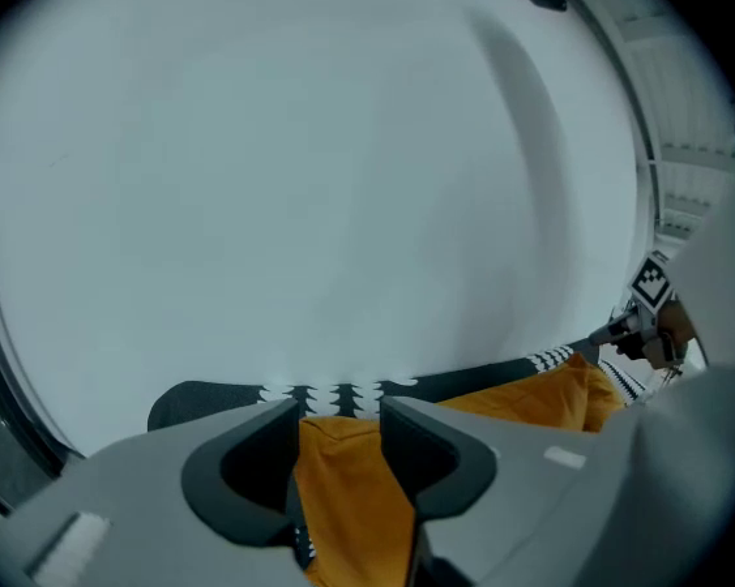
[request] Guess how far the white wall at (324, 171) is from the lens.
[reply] 20.7 centimeters
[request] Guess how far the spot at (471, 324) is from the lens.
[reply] 33.6 centimeters
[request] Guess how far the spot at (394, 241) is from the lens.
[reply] 25.5 centimeters
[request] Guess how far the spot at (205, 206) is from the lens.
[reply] 17.5 centimeters
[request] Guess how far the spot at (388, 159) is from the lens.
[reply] 22.4 centimeters
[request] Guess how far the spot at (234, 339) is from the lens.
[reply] 22.2 centimeters
